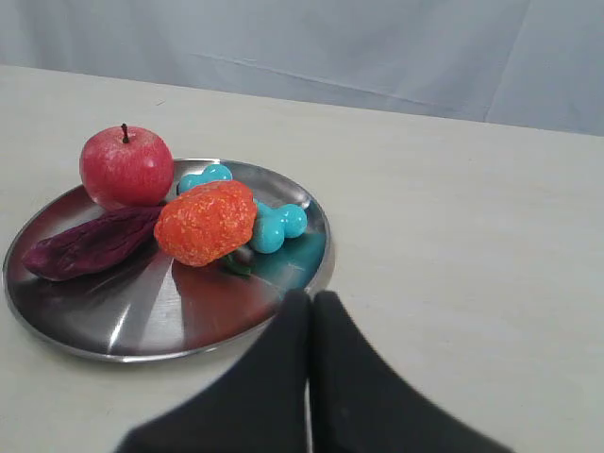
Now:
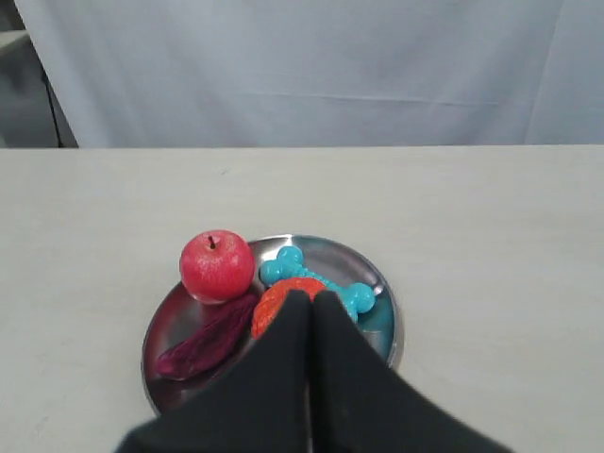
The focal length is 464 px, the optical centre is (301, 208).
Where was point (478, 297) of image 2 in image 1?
[420, 236]
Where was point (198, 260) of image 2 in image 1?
[104, 148]
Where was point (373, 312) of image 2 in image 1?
[303, 236]
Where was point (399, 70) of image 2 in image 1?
[362, 55]
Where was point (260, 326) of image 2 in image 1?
[165, 221]
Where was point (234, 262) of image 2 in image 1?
[148, 161]
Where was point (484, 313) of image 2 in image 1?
[425, 251]
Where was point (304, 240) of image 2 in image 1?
[236, 165]
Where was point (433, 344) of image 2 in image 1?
[366, 273]
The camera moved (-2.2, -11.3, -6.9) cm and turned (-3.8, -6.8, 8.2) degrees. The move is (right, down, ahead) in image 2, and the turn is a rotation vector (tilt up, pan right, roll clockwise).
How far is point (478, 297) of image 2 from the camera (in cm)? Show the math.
Same point in image 1: (420, 236)
Lens distortion: small
Without the rotation = (420, 236) rotated by (3.8, 6.8, -8.2) degrees = (481, 184)
Parallax in y = 184 − 297 = -113 px
Pixels from centre = 184 − 208 = -24 px
Depth = (focal length × move down − pixels from centre × move ahead) / parallax = (464 × (-11.3) − (-24) × (-6.9)) / (-113) = (-5243.2 − 165.6) / (-113) = -5408.8 / (-113) = 47.9 cm
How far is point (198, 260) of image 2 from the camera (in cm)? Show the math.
Same point in image 1: (104, 148)
Lens distortion: small
Without the rotation = (104, 148) rotated by (3.8, 6.8, -8.2) degrees = (156, 144)
Parallax in y = 144 − 260 = -116 px
Pixels from centre = 144 − 208 = -64 px
Depth = (focal length × move down − pixels from centre × move ahead) / parallax = (464 × (-11.3) − (-64) × (-6.9)) / (-116) = (-5243.2 − 441.6) / (-116) = -5684.8 / (-116) = 49.0 cm
